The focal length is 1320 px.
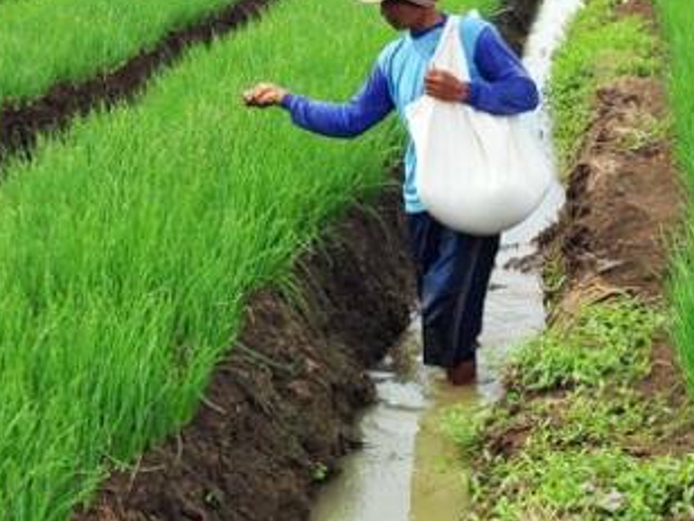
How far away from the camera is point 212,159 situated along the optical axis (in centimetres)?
429

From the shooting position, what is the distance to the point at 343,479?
3633mm

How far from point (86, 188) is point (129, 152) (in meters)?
0.40

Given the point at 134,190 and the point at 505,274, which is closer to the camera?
the point at 134,190

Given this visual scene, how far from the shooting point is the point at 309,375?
12.3 feet

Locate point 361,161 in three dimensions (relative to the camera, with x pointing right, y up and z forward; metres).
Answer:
(0.05, 0.36, 4.86)

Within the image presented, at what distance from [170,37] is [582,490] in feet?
19.9

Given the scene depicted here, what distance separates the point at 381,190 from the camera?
5136 mm

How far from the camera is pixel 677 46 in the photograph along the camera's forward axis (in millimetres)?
6568

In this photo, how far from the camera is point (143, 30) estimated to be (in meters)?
7.81

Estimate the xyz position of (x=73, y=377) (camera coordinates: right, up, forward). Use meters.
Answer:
(-0.55, -0.24, 2.68)

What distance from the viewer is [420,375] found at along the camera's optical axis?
4317 millimetres

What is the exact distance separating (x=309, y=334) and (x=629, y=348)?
0.95m

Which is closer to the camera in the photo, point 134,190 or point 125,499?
point 125,499

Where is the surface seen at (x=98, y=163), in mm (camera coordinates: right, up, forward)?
(-784, 305, 4212)

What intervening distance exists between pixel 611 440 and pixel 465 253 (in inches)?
37.6

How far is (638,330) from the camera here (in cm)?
370

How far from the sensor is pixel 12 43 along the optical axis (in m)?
6.87

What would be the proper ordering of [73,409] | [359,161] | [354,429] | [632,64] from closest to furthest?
[73,409]
[354,429]
[359,161]
[632,64]

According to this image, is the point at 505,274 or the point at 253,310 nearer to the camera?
the point at 253,310

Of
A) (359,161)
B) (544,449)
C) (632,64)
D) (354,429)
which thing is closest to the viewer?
(544,449)

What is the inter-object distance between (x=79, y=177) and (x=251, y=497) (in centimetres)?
138

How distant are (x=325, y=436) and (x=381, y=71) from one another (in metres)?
1.10
